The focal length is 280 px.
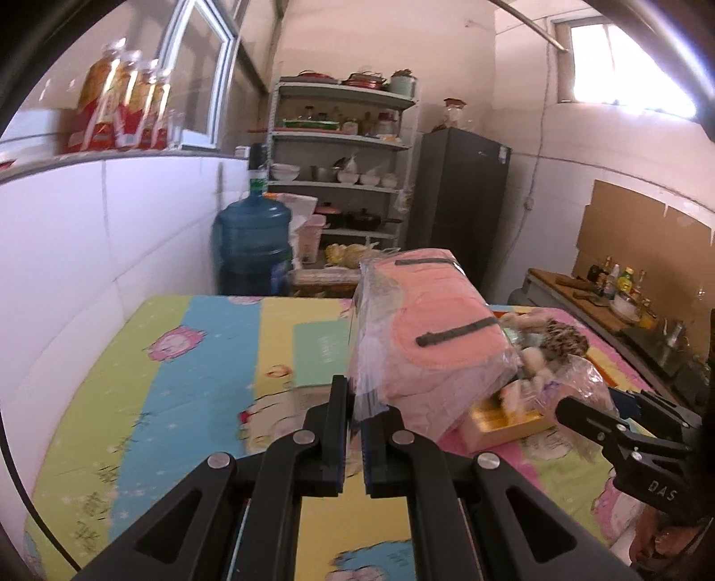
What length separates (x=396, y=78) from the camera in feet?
4.658

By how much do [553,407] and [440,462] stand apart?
0.422 feet

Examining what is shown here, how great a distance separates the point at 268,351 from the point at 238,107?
1.755 m

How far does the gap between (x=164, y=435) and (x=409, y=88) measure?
86.12 inches

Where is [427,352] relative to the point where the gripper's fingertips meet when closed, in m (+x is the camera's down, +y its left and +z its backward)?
(-0.022, -0.024, 0.044)

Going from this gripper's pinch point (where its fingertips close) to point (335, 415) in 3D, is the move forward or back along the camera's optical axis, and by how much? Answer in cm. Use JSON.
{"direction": "back", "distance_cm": 4.6}

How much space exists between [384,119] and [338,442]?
2.326m

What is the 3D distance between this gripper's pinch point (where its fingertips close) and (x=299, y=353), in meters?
0.112

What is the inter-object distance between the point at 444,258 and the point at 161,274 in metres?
0.571

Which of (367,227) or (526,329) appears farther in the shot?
(367,227)

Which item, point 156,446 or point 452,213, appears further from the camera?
point 452,213

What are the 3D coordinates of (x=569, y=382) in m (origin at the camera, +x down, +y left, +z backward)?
(0.045, -0.139, -0.133)

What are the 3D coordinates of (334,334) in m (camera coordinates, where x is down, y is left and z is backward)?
(0.020, 0.019, -0.259)

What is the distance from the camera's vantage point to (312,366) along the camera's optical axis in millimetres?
219

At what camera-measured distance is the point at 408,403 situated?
0.295ft

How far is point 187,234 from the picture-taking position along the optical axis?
60.0cm

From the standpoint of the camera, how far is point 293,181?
1725 mm

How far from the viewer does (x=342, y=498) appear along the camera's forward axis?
0.590ft

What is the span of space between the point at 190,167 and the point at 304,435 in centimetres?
74.3

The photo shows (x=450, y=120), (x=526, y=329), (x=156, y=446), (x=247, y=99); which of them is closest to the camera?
(x=156, y=446)

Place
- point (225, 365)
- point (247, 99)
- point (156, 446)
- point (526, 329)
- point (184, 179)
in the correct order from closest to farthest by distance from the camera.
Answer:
point (156, 446)
point (225, 365)
point (526, 329)
point (184, 179)
point (247, 99)

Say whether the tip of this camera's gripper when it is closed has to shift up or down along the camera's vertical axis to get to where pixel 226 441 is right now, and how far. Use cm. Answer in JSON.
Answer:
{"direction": "down", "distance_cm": 8.1}

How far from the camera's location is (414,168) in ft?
6.635

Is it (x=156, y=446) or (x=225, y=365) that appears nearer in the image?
(x=156, y=446)

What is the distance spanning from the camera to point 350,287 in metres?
1.029

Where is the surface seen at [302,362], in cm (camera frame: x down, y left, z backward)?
(4.1, 4.3, -22.2)

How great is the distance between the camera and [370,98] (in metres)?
1.577
